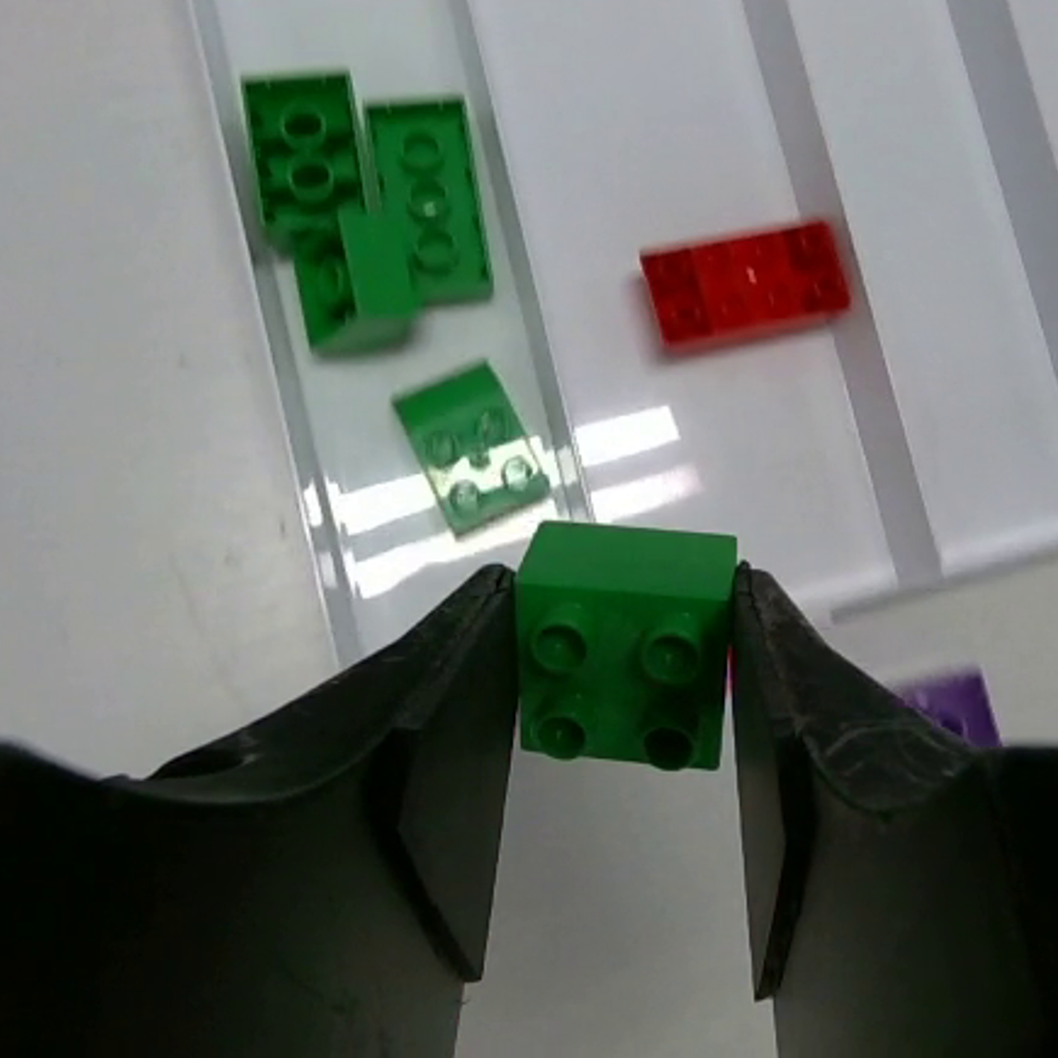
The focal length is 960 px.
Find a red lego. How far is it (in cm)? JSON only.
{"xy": [767, 280], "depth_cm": 30.5}
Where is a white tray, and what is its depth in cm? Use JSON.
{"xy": [983, 79], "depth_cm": 35.0}
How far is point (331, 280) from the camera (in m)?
0.282
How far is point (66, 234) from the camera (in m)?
0.289
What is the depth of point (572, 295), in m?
0.312
